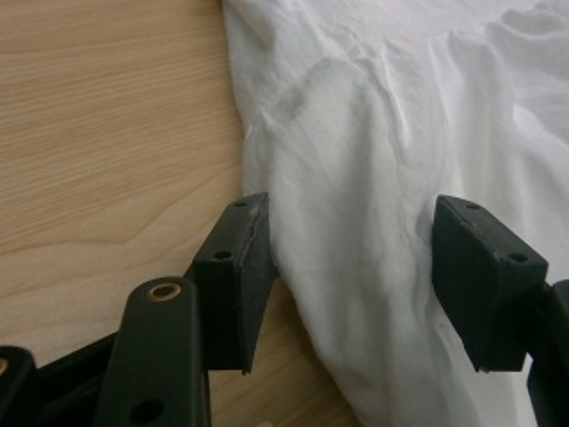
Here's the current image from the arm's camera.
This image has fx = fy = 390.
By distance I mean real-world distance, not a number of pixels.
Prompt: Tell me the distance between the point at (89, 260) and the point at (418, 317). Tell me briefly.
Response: About 99 millimeters apart.

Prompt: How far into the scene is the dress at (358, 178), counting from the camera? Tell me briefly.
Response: The dress at (358, 178) sits about 105 millimeters away.

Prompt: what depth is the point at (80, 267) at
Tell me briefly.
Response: Looks like 123 millimeters.

